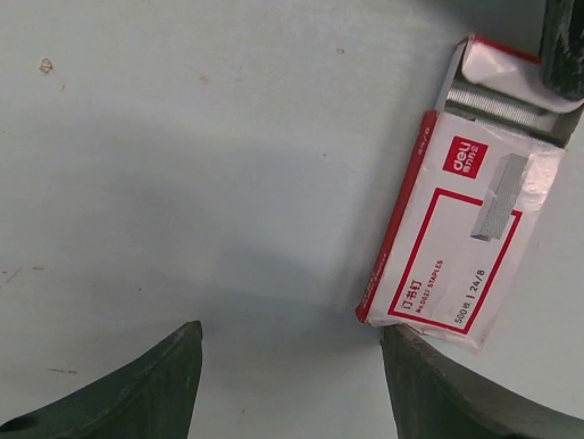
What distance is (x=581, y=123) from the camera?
126 mm

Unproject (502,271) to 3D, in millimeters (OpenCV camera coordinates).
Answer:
(63, 15, 132)

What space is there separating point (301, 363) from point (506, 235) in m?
0.081

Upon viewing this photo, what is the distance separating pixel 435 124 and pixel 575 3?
3.9 centimetres

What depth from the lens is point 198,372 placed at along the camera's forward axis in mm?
135

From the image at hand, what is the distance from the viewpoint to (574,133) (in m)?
0.127

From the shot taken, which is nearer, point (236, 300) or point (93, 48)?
point (93, 48)

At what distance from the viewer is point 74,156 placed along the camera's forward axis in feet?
0.443

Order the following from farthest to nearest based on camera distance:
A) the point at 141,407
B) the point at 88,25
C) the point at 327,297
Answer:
1. the point at 327,297
2. the point at 88,25
3. the point at 141,407

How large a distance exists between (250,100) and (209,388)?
105mm

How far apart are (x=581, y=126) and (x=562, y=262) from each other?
0.143ft

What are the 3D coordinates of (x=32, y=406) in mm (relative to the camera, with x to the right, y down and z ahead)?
(-101, 73, 171)

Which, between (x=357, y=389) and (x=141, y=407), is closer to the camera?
(x=141, y=407)

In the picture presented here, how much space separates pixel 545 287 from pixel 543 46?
78mm

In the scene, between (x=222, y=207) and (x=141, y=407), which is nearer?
(x=141, y=407)

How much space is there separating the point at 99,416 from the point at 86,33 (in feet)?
0.328

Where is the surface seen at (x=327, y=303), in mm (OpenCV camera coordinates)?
(12, 28, 150)

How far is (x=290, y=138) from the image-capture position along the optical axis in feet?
0.428

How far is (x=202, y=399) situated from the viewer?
0.548 feet

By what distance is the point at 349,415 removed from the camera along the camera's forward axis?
16.7cm

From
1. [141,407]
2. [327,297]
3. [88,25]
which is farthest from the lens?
[327,297]

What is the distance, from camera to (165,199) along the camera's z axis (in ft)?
0.455

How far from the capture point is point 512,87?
0.115 metres
